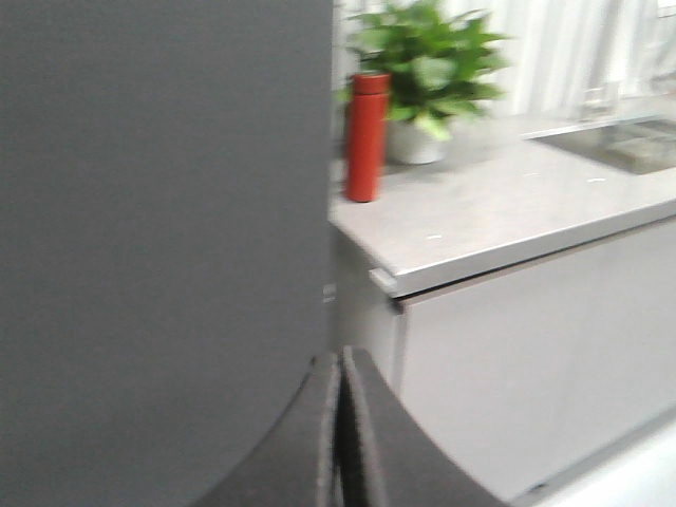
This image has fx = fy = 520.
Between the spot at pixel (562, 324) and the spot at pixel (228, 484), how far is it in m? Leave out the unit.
1.078
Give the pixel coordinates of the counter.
(507, 210)
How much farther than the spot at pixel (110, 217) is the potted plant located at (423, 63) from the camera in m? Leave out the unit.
0.518
